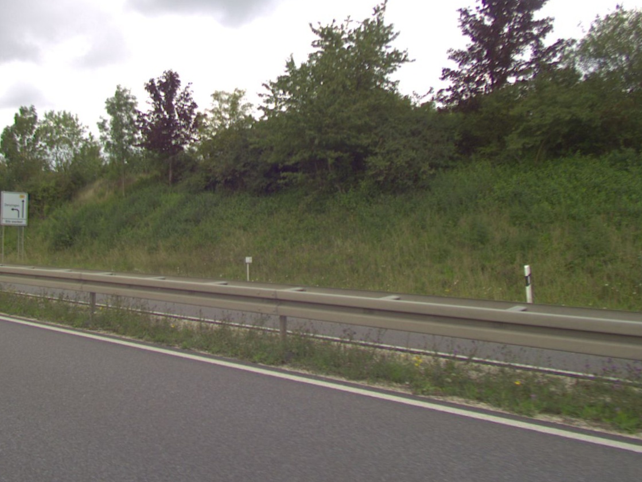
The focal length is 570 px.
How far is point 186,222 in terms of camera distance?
30.7 m

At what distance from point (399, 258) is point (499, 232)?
3.59m

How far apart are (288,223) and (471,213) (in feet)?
27.2

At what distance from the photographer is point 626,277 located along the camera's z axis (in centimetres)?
1758

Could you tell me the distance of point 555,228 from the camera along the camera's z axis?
20520 millimetres

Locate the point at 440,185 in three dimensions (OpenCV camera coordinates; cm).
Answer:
(486, -226, 2513)

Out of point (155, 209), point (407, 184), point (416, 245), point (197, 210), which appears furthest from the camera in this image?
point (155, 209)

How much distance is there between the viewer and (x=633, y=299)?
16.9m

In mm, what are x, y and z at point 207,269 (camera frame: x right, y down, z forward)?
(-5097, 1238, 25450)

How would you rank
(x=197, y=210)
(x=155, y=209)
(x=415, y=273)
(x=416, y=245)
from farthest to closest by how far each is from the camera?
1. (x=155, y=209)
2. (x=197, y=210)
3. (x=416, y=245)
4. (x=415, y=273)

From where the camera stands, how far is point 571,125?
926 inches

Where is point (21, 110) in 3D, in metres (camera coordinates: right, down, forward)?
(-24.16, -10.26, 42.79)

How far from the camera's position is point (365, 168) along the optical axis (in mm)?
28399

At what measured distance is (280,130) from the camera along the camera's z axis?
2706 cm

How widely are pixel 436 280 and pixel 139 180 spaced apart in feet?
86.3

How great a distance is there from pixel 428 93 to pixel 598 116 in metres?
7.29

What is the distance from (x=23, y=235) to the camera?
126 feet

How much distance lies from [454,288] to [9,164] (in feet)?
122

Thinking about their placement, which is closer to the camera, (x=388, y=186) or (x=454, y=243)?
(x=454, y=243)

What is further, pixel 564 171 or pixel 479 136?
pixel 479 136

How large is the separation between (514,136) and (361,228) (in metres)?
7.36

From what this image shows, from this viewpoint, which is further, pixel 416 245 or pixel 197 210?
pixel 197 210

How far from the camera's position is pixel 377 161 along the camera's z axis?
2547cm
